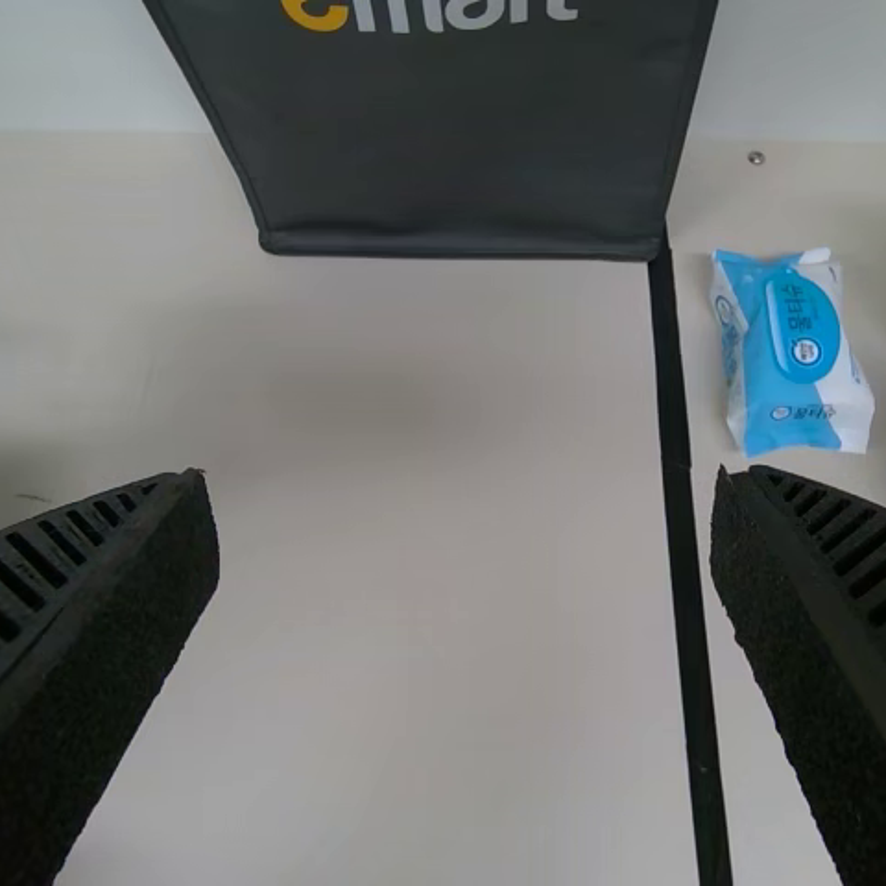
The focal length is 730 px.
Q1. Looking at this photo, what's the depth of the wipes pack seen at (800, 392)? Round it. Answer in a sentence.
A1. The wipes pack seen at (800, 392) sits 44 centimetres from the camera.

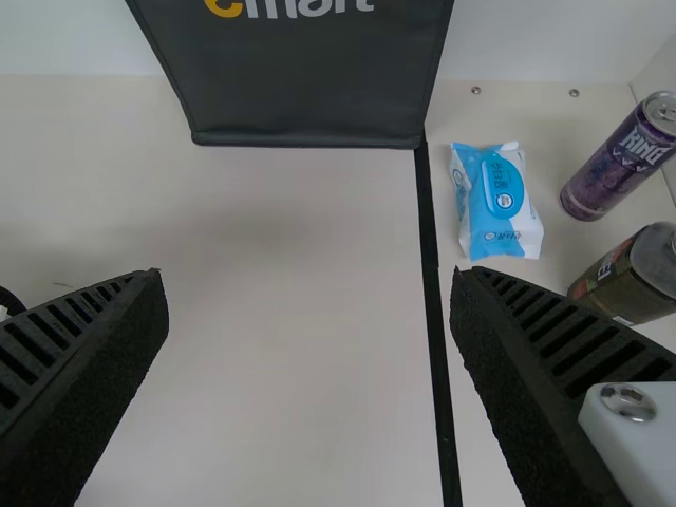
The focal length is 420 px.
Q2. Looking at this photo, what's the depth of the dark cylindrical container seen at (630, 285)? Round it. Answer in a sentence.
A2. The dark cylindrical container seen at (630, 285) sits 35 centimetres from the camera.

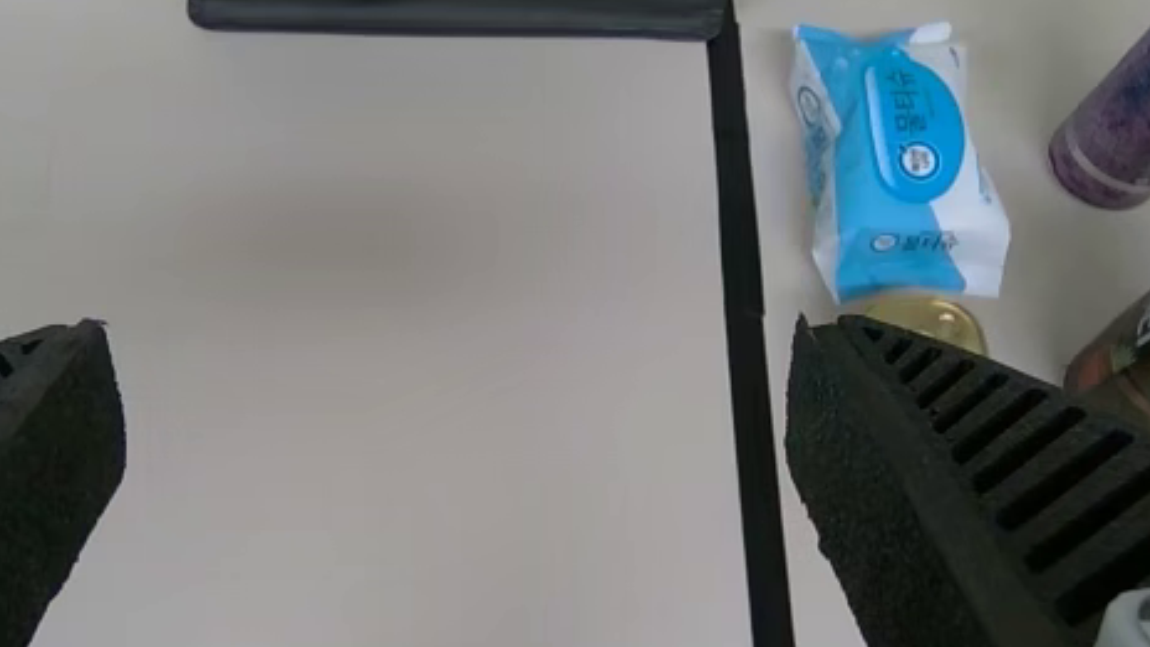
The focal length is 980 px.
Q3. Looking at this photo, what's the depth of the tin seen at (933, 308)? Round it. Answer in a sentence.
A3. The tin seen at (933, 308) sits 43 centimetres from the camera.

